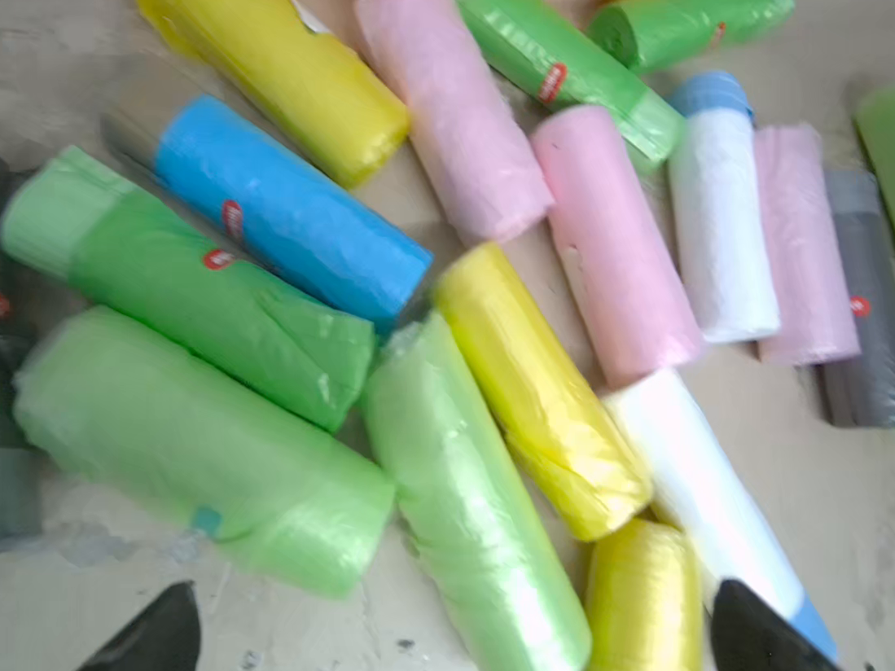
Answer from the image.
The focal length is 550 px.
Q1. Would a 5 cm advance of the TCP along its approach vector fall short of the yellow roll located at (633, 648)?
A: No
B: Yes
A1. B: Yes

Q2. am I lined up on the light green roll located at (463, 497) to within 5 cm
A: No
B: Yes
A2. A: No

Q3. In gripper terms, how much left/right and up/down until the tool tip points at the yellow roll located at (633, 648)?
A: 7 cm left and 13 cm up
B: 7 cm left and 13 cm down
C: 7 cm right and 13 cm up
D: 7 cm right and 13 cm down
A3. D: 7 cm right and 13 cm down

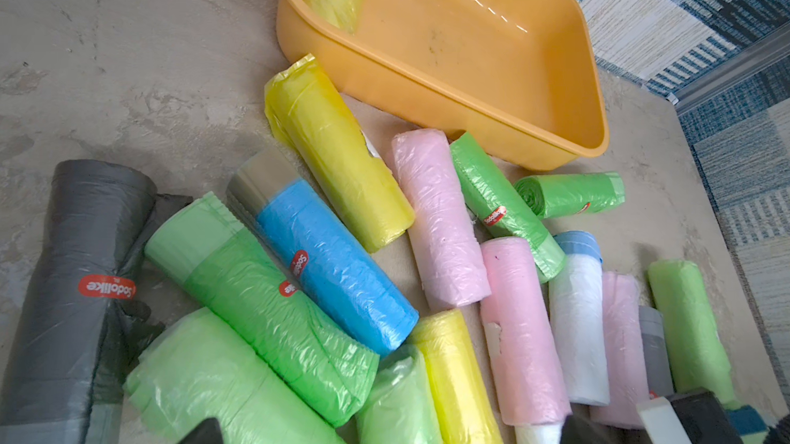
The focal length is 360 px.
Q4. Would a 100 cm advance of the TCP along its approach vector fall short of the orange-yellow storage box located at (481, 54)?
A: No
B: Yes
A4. A: No

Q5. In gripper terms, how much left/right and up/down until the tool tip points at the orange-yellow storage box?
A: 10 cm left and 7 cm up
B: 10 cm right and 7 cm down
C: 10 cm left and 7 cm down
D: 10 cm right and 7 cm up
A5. D: 10 cm right and 7 cm up

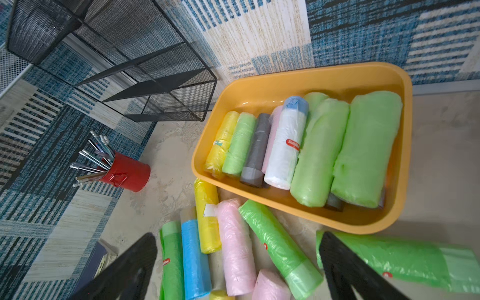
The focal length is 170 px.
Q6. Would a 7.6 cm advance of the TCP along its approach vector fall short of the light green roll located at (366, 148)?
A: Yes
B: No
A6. A: Yes

